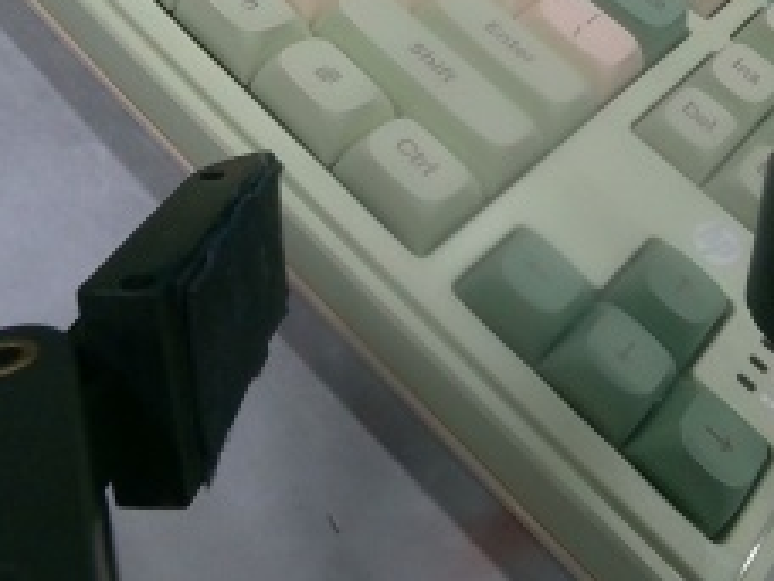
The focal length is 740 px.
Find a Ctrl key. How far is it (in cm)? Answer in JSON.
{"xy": [412, 181], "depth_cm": 12.8}
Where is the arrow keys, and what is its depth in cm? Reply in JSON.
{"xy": [626, 351], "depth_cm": 11.9}
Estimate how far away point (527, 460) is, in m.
0.114
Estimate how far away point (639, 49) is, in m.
0.168
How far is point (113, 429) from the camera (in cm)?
6.9
